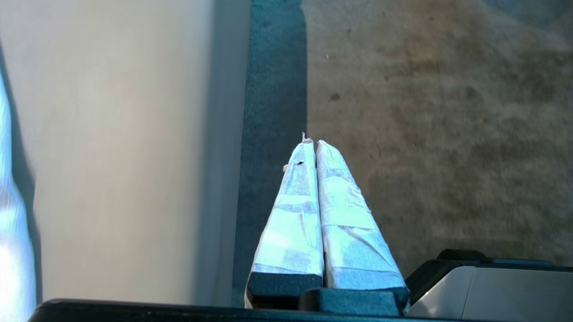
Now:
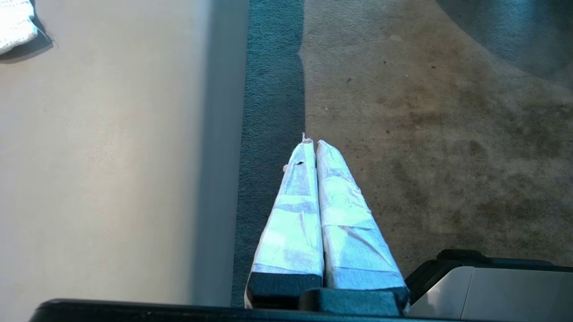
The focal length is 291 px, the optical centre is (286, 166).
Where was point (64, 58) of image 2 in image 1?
out of view
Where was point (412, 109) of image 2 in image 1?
[410, 58]
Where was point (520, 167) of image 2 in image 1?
[515, 111]
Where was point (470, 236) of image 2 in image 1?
[466, 175]
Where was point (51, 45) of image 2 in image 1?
out of view
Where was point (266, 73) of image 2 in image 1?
[269, 24]
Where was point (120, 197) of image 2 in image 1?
[142, 45]
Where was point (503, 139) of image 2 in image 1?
[499, 85]
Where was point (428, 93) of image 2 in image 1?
[425, 43]
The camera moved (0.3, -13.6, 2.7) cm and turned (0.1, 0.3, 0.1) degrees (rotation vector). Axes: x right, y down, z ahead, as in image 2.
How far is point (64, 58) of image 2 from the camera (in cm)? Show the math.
In image 1: out of view, so can't triangulate
Depth by eye ≈ 25.5 cm
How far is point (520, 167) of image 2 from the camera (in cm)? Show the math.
In image 1: (515, 111)
Lens distortion: small
Without the rotation = (515, 111) rotated by (-0.1, -0.3, -0.1) degrees = (512, 111)
Disparity in y = 111 − 167 = -56 px
Pixels from centre = 111 − 166 = -55 px
Depth = (focal length × move down − pixels from centre × move ahead) ÷ disparity = (291 × (-13.6) − (-55) × 2.7) ÷ (-56) = (-3957.6 − (-148.5)) ÷ (-56) = -3809.1 ÷ (-56) = 68.0 cm
